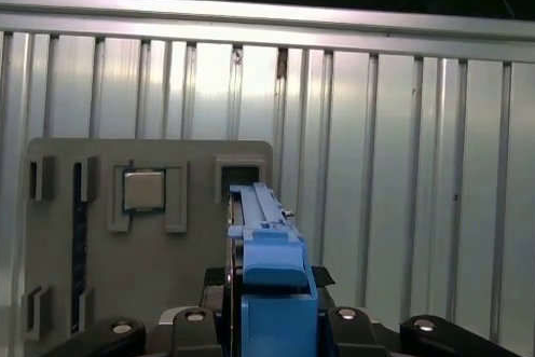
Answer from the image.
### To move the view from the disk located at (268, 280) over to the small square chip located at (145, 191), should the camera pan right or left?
left

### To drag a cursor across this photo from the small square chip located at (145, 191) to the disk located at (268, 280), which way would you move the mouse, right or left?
right

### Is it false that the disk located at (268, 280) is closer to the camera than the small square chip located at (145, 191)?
no

